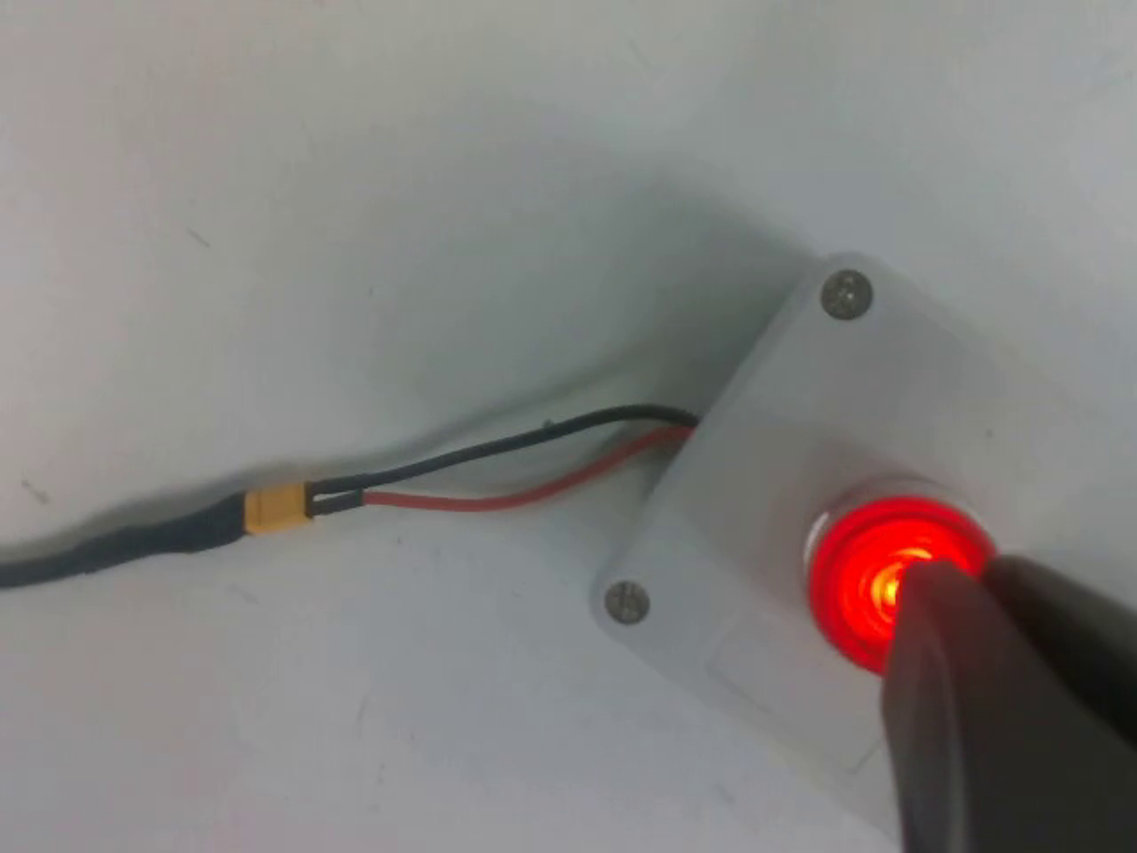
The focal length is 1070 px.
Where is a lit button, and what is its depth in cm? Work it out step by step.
Position in the image: (883, 566)
Edge pixels: (820, 626), (943, 503)
Apparent size = √((943 − 820)² + (626 − 503)²) = 174 px
Real size ≈ 2.4 cm
Depth = focal length × real size / apparent size = 1070 × 2.4 / 174 = 14.8 cm
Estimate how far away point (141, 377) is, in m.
0.259
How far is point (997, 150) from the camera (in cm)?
21.3
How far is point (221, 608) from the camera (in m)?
0.262
